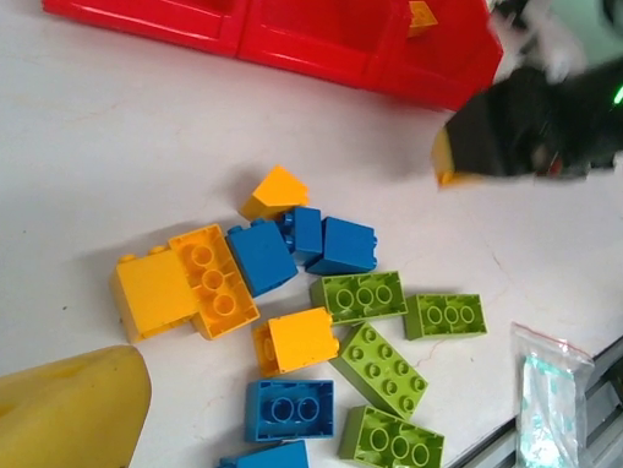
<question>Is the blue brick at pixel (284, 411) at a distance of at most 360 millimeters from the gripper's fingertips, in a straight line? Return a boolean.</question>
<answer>True</answer>
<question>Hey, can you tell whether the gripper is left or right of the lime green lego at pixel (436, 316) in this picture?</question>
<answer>Left.</answer>
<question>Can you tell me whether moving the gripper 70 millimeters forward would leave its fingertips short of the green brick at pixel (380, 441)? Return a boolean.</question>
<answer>True</answer>
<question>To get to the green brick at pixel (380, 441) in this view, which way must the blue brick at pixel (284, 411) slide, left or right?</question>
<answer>Right.</answer>
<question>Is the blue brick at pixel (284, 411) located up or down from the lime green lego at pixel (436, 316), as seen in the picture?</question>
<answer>Down.</answer>
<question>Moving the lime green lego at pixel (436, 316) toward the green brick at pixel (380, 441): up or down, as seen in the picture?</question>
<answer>Down.</answer>
